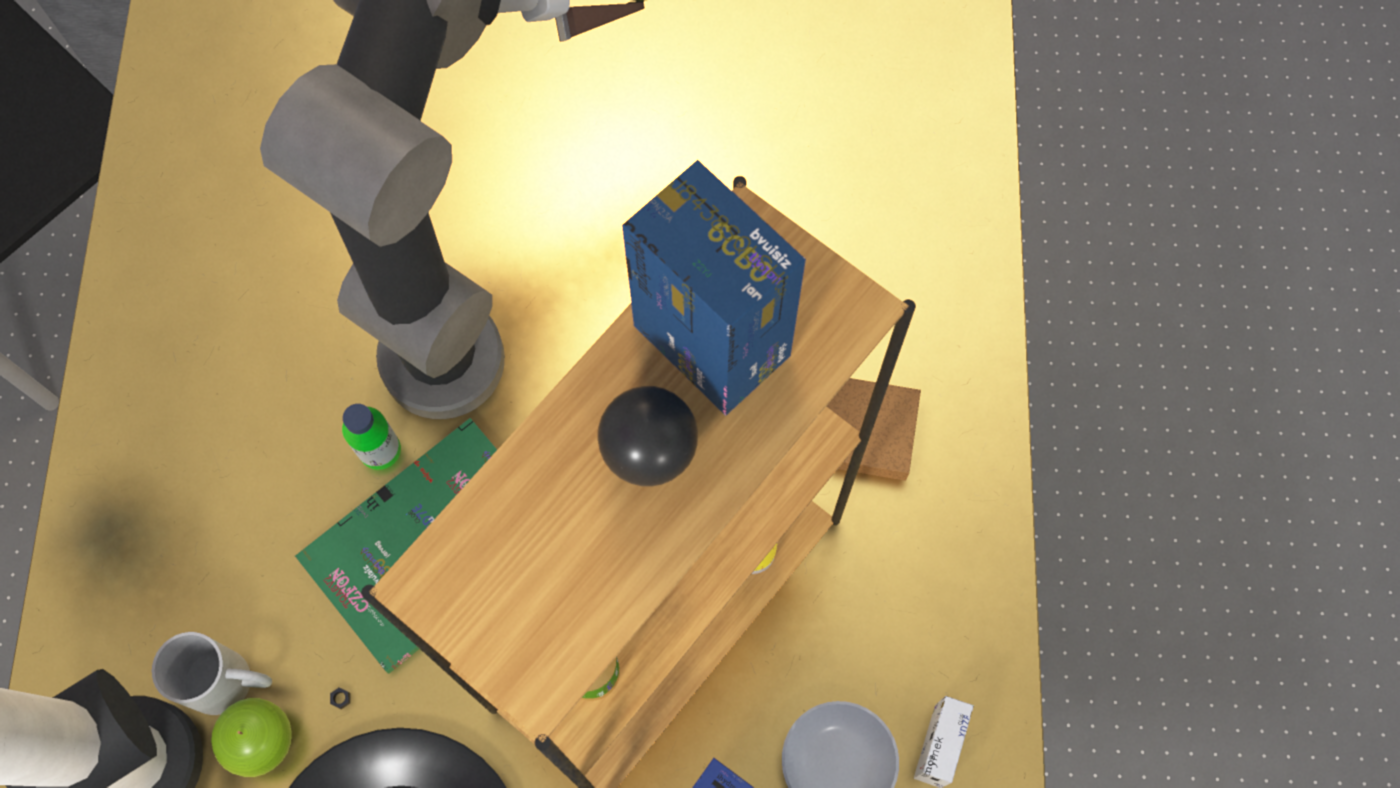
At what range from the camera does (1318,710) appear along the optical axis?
2.431 m

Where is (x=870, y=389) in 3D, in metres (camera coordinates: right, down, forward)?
(0.189, -0.005, 1.666)

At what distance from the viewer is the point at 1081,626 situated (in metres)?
2.476

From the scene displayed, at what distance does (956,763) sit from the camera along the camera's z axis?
4.897ft

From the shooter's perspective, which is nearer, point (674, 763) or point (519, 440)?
point (519, 440)

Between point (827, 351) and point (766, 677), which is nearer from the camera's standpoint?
point (827, 351)

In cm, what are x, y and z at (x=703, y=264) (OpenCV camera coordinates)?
(0.2, -7.7, 88.8)

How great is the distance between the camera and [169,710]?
1551mm

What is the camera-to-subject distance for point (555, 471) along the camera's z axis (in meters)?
1.021

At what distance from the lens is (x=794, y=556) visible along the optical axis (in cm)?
163.0

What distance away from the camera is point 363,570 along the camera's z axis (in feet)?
5.308

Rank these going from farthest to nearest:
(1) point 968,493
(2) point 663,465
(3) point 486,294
(1) point 968,493 > (3) point 486,294 > (2) point 663,465

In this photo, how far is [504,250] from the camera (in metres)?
1.756

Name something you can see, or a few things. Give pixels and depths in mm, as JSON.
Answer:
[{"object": "box", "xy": [943, 742], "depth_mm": 1499}, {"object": "nut", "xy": [335, 694], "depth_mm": 1584}]

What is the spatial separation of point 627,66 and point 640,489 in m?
0.942

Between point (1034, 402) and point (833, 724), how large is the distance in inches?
45.98

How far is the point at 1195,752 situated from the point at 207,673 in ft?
5.167

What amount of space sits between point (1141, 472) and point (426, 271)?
1.547m
